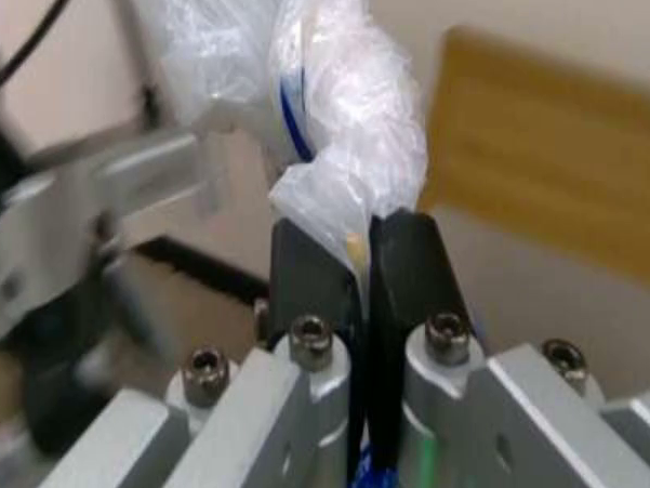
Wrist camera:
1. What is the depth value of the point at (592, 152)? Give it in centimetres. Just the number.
34.5
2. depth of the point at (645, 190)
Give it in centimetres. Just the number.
34.1
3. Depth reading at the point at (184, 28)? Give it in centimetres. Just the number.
13.2
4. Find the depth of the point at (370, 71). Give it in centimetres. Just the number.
12.6
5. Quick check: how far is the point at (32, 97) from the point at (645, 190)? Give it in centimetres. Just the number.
109.3
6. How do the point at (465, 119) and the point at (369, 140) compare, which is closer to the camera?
point at (369, 140)
